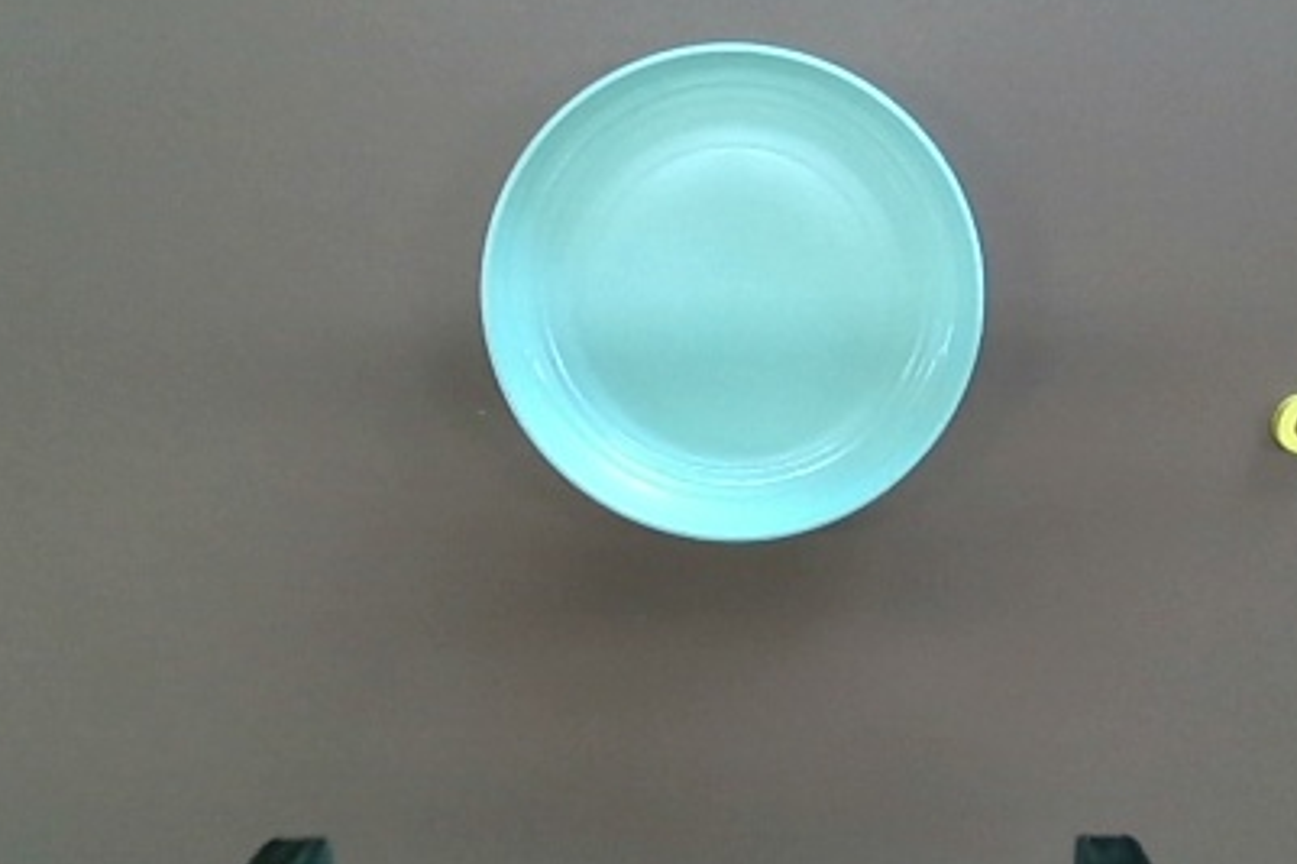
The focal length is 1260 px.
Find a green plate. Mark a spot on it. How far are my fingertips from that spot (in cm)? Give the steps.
Where the fingertips would meet: at (707, 863), depth ≈ 16.4 cm
Green plate: at (735, 263), depth ≈ 50.7 cm
Forward = object depth - fingertip depth = 50.7 - 16.4 = 34.3 cm
Right of the fingertips ≈ -1.0 cm
Down from the fingertips ≈ -11.3 cm
Straight-line distance = √(forward² + right² + down²) = √(34.3² + (-1.0)² + (-11.3)²) = 36.1 cm
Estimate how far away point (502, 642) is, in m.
0.55
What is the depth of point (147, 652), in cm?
54.7
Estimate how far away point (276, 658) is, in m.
0.55
